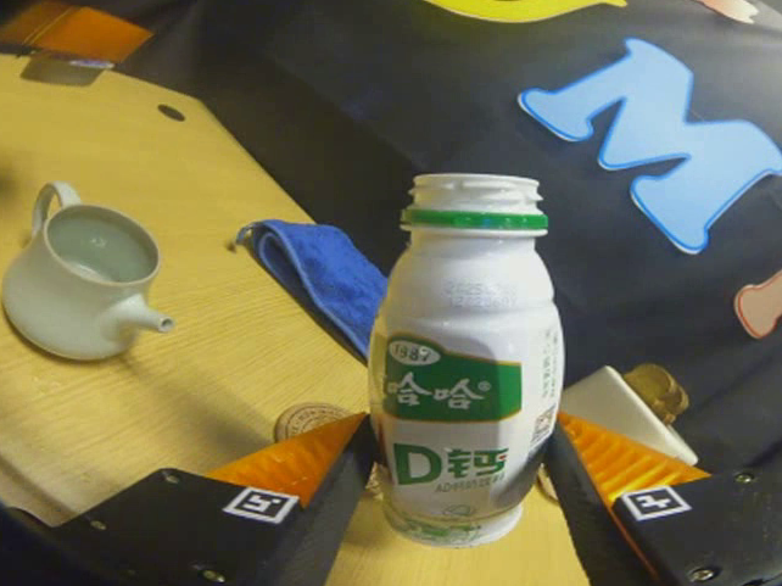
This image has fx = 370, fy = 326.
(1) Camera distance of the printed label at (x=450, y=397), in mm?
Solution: About 98 mm.
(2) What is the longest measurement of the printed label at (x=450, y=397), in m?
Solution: About 0.039 m.
